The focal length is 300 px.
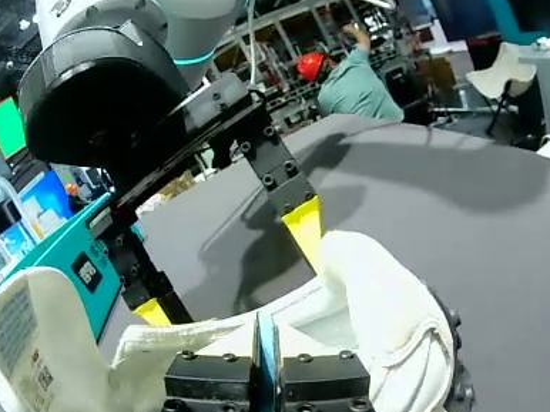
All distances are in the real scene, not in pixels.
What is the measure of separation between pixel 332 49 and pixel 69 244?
94.00 inches

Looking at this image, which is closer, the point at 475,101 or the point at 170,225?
the point at 170,225

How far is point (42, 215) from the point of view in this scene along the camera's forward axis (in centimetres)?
535.3

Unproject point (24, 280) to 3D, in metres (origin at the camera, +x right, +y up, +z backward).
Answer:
(-0.097, -0.028, -0.085)

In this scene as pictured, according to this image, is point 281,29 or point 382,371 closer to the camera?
point 382,371

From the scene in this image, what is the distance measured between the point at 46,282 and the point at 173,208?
70.8 cm

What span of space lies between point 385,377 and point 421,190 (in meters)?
0.284

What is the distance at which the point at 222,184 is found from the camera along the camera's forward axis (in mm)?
745

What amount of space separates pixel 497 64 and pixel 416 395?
2.390m

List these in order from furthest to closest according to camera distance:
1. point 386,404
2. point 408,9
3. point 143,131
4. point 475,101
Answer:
point 475,101 > point 408,9 > point 143,131 > point 386,404

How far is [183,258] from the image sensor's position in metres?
0.458

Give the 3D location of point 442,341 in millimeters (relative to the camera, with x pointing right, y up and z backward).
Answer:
(57, -45, -83)

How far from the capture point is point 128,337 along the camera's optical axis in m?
0.114

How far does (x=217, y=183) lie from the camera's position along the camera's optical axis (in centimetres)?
78.7

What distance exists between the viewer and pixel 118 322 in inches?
14.45

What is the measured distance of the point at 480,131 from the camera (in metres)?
1.912

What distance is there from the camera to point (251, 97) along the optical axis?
0.470 ft

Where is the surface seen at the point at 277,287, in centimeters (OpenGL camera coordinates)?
(0.2, -8.0, -29.1)

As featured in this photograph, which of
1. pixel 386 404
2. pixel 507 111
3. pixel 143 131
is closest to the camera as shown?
pixel 386 404

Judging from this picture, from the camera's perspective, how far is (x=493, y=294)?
16.0 cm

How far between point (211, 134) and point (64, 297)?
0.350 ft

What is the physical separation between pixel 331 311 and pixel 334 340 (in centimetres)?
1.8

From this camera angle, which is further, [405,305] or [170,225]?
[170,225]
